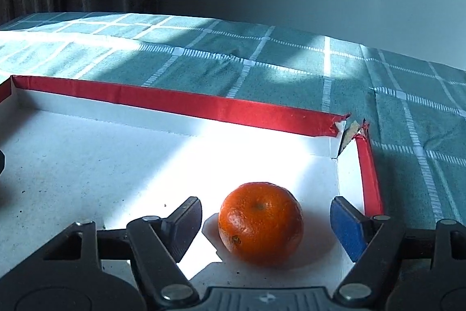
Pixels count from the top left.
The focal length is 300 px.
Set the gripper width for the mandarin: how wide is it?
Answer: around 4 cm
